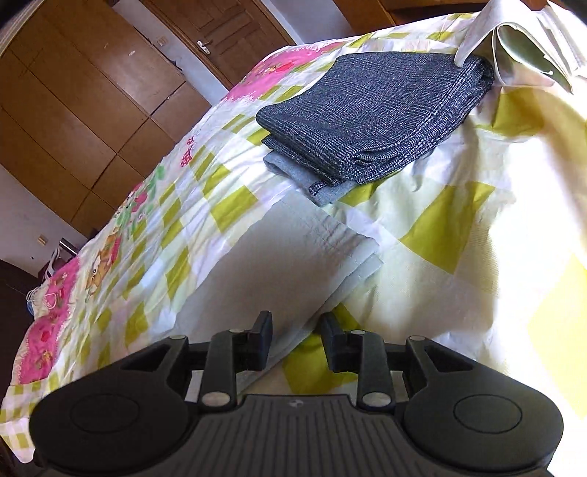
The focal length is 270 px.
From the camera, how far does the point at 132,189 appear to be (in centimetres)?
208.0

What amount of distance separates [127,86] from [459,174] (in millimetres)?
2446

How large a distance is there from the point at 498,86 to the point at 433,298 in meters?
0.21

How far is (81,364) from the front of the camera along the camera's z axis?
404 mm

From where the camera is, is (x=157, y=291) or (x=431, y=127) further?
(x=157, y=291)

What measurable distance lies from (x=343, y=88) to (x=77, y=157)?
2.48 m

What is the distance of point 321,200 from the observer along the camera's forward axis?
0.773 ft

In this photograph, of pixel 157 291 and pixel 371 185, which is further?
pixel 157 291

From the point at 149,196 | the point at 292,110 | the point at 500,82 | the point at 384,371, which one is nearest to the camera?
the point at 384,371

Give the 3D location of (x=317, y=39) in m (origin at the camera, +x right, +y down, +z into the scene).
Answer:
(0.224, -2.212, 2.158)

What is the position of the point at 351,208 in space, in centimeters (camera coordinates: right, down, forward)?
(4.6, -3.7, 21.6)

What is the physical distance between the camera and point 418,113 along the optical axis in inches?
7.65

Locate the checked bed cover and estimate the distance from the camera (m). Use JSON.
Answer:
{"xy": [440, 227], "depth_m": 0.153}

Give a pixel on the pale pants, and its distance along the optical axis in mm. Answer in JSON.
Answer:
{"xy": [279, 271], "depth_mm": 178}

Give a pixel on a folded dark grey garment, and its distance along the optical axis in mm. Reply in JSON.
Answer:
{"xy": [370, 113], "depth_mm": 228}

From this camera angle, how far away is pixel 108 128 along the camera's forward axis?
170.7cm

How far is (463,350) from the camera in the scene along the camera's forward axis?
0.09 metres

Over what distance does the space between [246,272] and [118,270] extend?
0.52 m

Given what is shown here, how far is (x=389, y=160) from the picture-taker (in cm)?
20.2

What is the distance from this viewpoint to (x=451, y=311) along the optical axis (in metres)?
0.11
